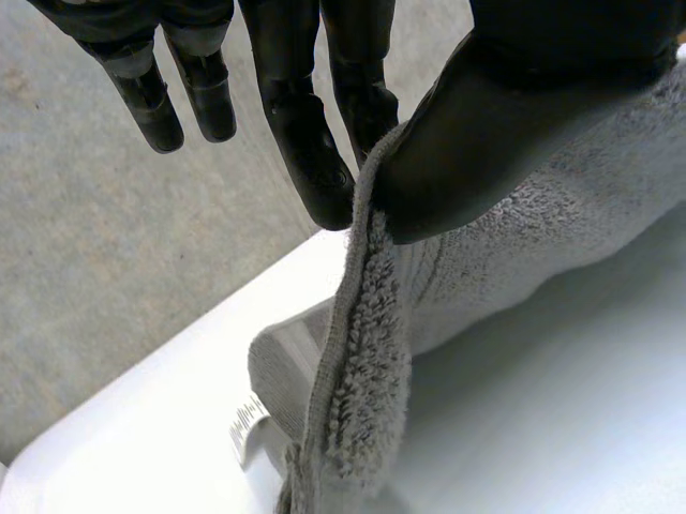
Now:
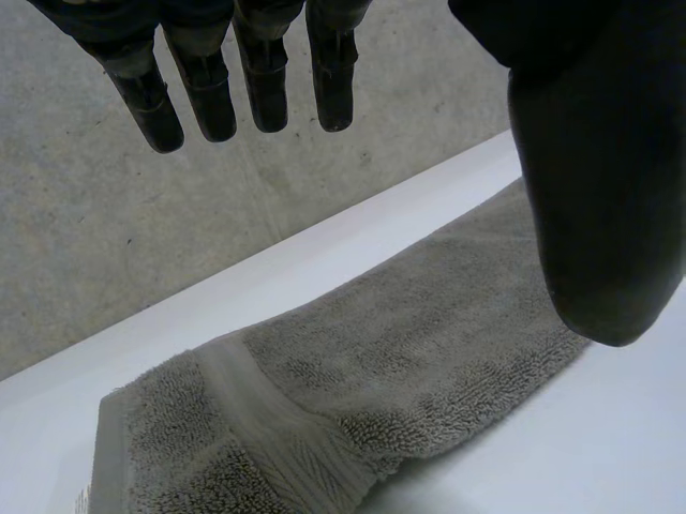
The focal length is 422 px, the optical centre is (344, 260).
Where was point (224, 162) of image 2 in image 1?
[252, 173]
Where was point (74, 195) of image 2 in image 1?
[130, 224]
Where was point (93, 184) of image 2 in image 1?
[145, 212]
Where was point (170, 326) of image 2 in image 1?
[235, 327]
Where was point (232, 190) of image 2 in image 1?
[262, 197]
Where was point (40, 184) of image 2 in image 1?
[101, 219]
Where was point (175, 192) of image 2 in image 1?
[214, 207]
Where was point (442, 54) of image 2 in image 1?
[434, 36]
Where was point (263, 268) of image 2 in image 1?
[302, 264]
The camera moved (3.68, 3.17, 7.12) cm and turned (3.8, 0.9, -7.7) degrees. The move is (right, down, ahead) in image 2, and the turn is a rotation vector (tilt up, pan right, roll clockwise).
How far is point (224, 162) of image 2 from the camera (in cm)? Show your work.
Match in image 1: (252, 173)
Lens distortion: small
Without the rotation = (252, 173) rotated by (-3.8, -0.9, 7.7) degrees = (257, 190)
Shift in x = 257 - 224 = 33 px
Pixels from centre = 257 - 344 = -87 px
Depth = (focal length * move right - pixels from centre * move ahead) / shift = (422 * 3.68 - (-87) * 7.12) / 33 = (1552.96 - (-619.44)) / 33 = 2172.4 / 33 = 65.8 cm
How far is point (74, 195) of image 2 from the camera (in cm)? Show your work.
Match in image 1: (130, 224)
Lens distortion: small
Without the rotation = (130, 224) rotated by (-3.8, -0.9, 7.7) degrees = (128, 223)
Shift in x = 128 - 74 = 54 px
Pixels from centre = 128 - 344 = -216 px
Depth = (focal length * move right - pixels from centre * move ahead) / shift = (422 * 3.68 - (-216) * 7.12) / 54 = (1552.96 - (-1537.92)) / 54 = 3090.88 / 54 = 57.2 cm
